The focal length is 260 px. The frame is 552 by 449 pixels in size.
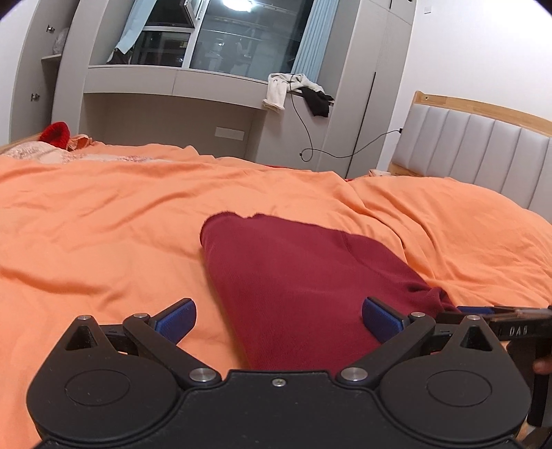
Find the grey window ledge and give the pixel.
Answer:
[173,81]

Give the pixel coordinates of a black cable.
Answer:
[311,138]

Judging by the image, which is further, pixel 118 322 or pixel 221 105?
pixel 221 105

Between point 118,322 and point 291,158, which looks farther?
point 291,158

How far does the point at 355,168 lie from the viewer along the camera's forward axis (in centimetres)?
200.8

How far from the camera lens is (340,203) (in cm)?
53.3

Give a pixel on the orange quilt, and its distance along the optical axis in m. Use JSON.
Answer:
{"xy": [104, 235], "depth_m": 0.264}

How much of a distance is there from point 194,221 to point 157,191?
4.40 inches

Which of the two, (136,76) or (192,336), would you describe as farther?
(136,76)

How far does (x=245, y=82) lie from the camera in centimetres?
148.9

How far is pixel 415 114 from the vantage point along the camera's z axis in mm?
1360

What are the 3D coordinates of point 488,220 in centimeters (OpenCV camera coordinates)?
(49.7, -4.7, 47.9)

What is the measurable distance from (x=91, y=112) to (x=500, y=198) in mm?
2459

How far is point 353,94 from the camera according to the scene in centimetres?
173.4

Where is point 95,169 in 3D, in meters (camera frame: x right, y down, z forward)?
(-0.358, -0.134, 0.381)

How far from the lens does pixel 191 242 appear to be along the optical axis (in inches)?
11.95

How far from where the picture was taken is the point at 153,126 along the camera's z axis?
1890 mm

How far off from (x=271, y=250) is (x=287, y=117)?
65.50 inches

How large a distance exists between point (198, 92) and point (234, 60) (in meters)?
1.02

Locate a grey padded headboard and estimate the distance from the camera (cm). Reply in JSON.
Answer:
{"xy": [483, 152], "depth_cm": 94.6}

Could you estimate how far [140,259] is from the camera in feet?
0.81
